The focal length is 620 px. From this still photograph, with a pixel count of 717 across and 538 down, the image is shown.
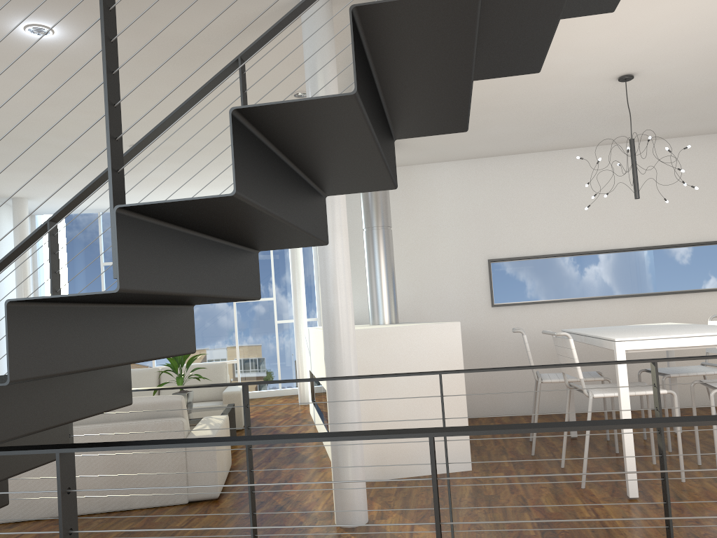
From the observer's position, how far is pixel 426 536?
2.54 meters

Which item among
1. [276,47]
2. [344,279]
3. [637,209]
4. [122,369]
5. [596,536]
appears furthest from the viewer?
[637,209]

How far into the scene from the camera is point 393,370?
3493mm

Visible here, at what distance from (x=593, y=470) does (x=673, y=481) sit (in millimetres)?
413

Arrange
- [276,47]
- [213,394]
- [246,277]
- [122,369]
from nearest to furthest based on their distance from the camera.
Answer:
[246,277] < [122,369] < [276,47] < [213,394]

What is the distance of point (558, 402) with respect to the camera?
5.17 m

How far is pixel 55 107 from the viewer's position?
4026mm

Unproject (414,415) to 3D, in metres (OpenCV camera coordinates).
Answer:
(0.32, 0.73, 3.49)

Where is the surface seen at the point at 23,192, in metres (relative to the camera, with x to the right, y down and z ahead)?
(-3.38, -0.94, 6.27)

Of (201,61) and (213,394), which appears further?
(213,394)

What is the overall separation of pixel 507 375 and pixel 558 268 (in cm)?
101

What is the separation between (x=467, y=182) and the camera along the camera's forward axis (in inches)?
211

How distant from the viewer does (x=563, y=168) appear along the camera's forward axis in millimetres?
5240

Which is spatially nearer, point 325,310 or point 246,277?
point 246,277

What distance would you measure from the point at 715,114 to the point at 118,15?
4.07 m

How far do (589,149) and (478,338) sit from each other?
1840mm

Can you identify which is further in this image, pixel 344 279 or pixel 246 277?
pixel 344 279

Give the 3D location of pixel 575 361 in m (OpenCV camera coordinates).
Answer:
(1.08, 0.38, 3.09)

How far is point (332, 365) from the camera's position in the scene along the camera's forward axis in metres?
2.75

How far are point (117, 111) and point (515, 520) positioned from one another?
7.43ft

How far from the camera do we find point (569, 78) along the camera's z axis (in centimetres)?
358

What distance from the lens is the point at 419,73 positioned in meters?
1.51

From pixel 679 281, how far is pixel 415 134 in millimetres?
4016
